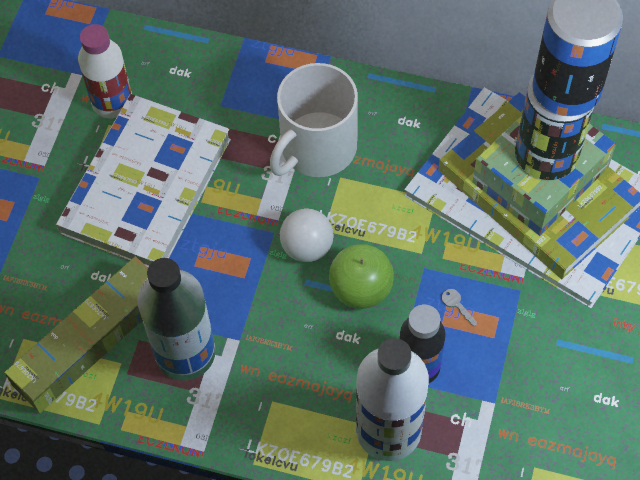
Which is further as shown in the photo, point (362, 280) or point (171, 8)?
point (171, 8)

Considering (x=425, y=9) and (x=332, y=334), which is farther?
(x=425, y=9)

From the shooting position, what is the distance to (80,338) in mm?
1410

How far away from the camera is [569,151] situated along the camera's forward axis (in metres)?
1.373

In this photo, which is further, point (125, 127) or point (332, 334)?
point (125, 127)

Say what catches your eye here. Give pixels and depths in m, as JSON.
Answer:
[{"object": "can", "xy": [576, 54], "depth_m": 1.221}, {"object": "ball", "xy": [306, 235], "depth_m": 1.442}]

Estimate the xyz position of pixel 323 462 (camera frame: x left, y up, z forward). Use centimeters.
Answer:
(-0.3, -22.2, 138.6)

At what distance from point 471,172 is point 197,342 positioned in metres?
0.355

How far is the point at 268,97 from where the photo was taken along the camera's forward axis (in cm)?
158.3

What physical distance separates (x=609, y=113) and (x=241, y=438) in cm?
90.3

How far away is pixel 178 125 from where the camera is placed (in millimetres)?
1542

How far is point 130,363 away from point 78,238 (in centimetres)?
15.9

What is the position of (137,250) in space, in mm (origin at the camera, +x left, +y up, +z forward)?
(193, -11, 1472)

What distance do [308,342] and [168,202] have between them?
217 millimetres

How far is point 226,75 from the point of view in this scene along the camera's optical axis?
5.242 feet

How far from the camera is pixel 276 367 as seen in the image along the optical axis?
143.3 centimetres

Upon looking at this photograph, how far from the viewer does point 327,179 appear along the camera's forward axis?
1533 mm

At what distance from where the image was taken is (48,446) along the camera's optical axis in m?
2.257
